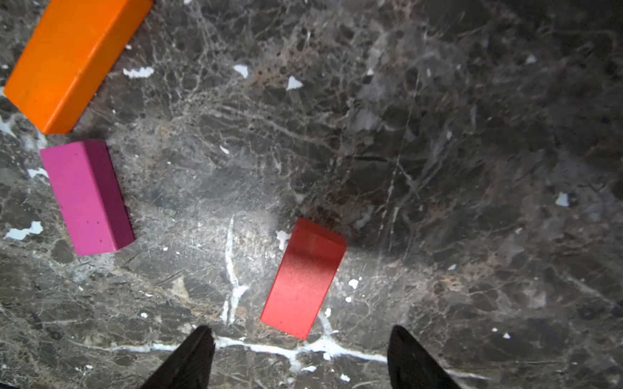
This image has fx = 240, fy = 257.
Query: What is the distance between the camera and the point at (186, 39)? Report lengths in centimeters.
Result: Maybe 12.3 centimeters.
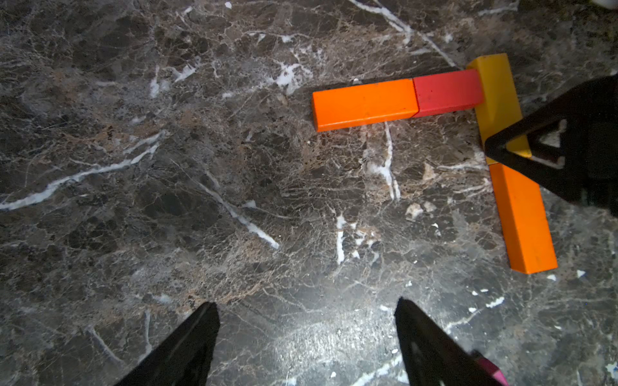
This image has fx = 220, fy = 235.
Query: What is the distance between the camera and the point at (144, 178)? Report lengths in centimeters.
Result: Maybe 18.3 centimeters.
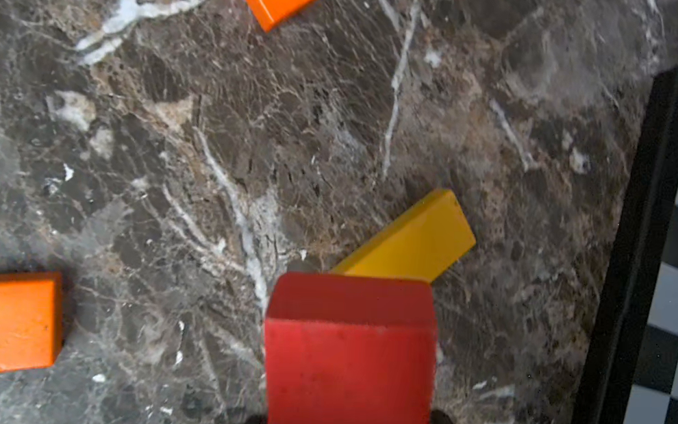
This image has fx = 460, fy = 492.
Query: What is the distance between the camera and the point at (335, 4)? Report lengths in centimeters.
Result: Maybe 20.5 centimeters.
